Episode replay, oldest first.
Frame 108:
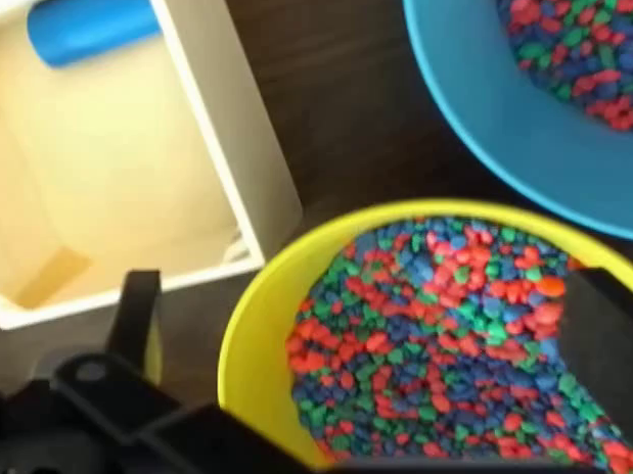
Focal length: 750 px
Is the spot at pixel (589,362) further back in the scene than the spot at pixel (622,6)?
No.
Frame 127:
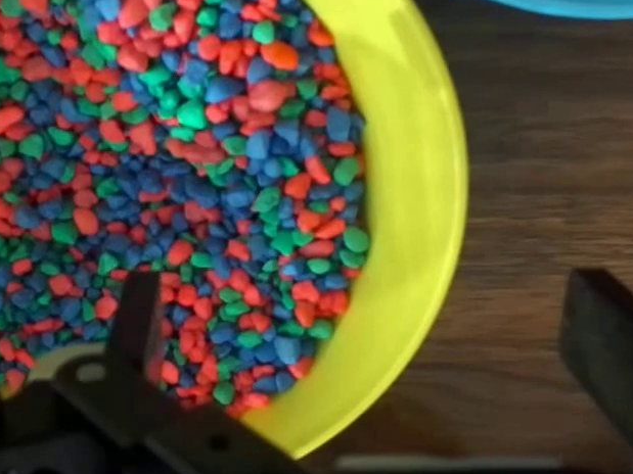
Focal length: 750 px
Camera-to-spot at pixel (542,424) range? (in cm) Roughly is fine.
Roughly 32 cm.
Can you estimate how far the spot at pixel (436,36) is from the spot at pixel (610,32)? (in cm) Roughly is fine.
Roughly 5 cm.
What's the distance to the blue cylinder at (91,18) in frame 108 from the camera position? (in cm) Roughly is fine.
Roughly 30 cm.
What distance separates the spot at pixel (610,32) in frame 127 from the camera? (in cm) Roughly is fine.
Roughly 24 cm.
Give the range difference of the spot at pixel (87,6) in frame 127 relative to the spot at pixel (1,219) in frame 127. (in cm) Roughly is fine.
Roughly -3 cm.
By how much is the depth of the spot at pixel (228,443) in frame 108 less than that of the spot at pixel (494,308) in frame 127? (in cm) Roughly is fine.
19 cm.
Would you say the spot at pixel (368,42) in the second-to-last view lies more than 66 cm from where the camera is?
No.
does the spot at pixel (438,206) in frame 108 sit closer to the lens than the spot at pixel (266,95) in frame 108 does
Yes.
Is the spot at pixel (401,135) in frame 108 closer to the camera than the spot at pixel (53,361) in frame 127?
No.
